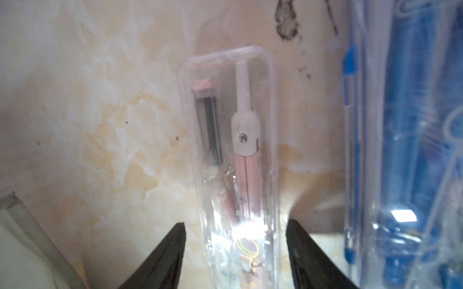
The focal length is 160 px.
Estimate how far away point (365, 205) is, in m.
0.07
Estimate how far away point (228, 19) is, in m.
0.08
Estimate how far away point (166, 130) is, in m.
0.11
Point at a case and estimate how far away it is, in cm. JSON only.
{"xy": [227, 81], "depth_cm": 8.7}
